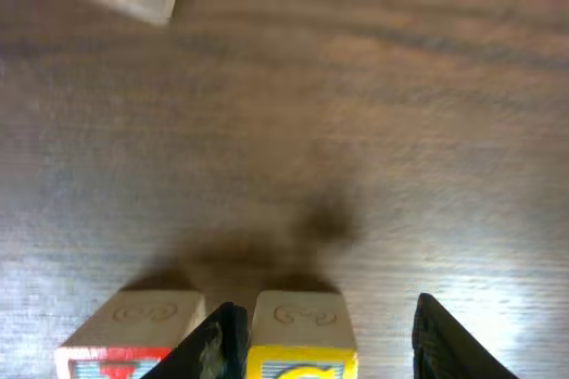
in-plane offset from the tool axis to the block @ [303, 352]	left by 0.1 inches and down by 0.0 inches
